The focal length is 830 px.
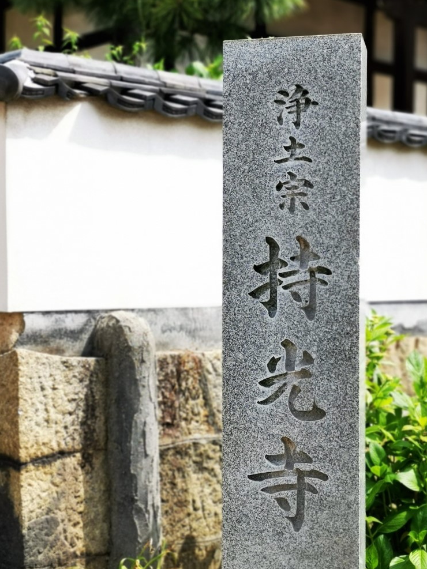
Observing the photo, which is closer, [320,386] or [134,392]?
[320,386]

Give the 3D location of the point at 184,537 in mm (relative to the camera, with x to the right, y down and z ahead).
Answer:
(-168, 1459, 4780)

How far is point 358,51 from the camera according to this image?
132 inches

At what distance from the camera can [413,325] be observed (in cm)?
628

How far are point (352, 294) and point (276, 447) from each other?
712mm

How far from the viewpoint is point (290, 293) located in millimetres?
3430

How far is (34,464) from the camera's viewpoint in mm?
4275

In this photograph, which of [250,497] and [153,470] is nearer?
[250,497]

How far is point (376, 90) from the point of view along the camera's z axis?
10.7m

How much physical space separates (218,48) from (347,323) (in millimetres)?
4380

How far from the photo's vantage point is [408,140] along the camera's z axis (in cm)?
597

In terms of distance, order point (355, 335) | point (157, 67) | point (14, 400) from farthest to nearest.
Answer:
point (157, 67), point (14, 400), point (355, 335)

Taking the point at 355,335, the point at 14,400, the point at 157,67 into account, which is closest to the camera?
the point at 355,335

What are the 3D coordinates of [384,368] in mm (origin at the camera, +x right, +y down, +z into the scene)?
(1226, 600, 5940)

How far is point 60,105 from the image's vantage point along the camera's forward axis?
4.45 meters

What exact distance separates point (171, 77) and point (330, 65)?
5.45ft

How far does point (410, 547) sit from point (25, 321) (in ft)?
7.32

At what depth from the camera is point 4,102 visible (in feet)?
14.0

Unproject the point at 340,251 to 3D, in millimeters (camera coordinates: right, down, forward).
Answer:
(519, -134, 3380)

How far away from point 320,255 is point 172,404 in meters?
1.76

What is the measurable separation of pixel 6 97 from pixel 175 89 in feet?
3.55

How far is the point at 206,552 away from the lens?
192 inches

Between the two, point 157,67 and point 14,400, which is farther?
point 157,67
